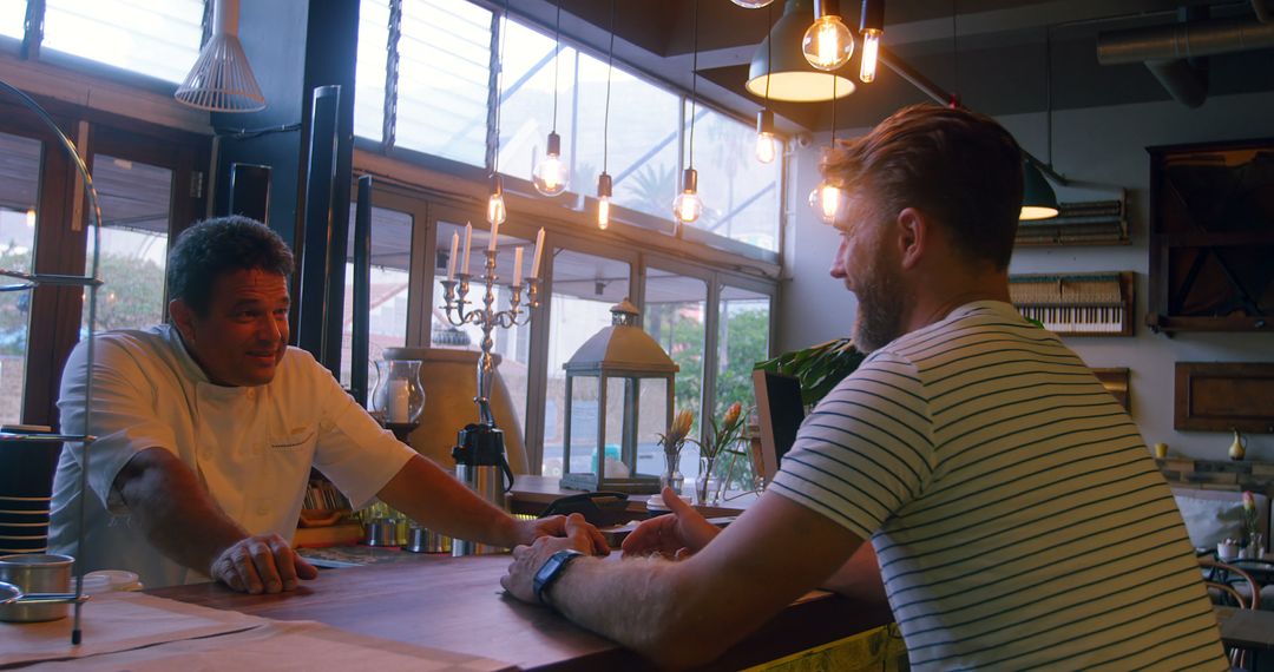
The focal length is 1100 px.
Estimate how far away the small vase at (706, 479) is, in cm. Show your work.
Edge pixels: (704, 452), (707, 506)
Real span ≈ 17.2 cm
Span in pixels = √((707 - 704)² + (506 - 452)²) = 54 px
Distance from the camera = focal length · real span / span in pixels = 1100 · 17.2 / 54 = 350.4 cm
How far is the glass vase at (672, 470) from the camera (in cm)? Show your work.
Edge pixels: (678, 451), (678, 494)
Real span ≈ 13.7 cm
Span in pixels = 494 - 451 = 43 px
Distance from the camera = focal length · real span / span in pixels = 1100 · 13.7 / 43 = 350.5 cm
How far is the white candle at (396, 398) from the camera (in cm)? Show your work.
Edge pixels: (400, 378), (400, 423)
Real span ≈ 13.8 cm
Span in pixels = 423 - 378 = 45 px
Distance from the camera = focal length · real span / span in pixels = 1100 · 13.8 / 45 = 337.3 cm
